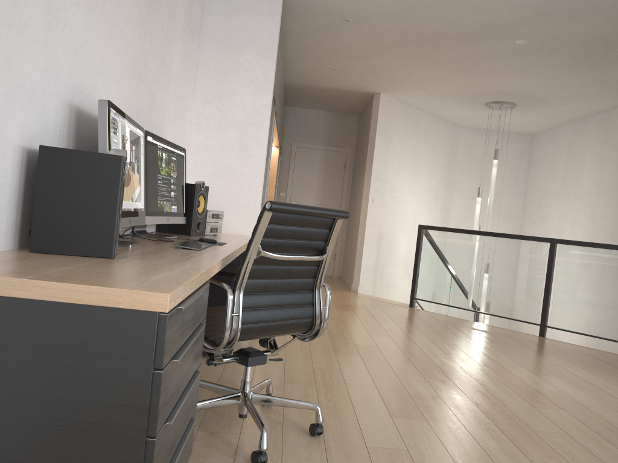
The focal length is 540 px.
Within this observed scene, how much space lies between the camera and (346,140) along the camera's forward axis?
8745 millimetres

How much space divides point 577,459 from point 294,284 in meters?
1.50

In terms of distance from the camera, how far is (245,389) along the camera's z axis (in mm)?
2282

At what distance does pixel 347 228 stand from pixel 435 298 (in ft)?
9.04

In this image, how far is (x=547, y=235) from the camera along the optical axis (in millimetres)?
8002

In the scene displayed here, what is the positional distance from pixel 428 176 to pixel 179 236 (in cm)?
577

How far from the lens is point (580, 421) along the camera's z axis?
2.91m

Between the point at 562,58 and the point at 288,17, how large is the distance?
2610 mm

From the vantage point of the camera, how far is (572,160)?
24.6ft

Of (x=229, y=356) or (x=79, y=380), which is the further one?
(x=229, y=356)

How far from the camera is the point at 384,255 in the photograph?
24.9 ft

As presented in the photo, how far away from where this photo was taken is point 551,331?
7.56 metres

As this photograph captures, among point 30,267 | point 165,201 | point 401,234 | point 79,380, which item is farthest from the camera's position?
point 401,234

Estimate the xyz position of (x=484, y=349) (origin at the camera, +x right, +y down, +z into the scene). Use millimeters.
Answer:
(1467, 992, 4478)

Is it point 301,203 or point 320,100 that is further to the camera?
point 301,203

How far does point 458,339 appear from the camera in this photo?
4821 mm

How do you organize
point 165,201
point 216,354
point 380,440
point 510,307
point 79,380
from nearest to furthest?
point 79,380 < point 216,354 < point 380,440 < point 165,201 < point 510,307

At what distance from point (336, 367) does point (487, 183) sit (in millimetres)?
6296

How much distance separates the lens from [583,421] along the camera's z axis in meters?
2.92

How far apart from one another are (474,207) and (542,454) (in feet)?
22.4

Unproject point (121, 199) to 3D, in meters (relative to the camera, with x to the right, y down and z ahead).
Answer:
(-0.60, -0.10, 1.70)

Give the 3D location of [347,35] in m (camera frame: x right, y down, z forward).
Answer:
(0.37, -1.86, 5.06)
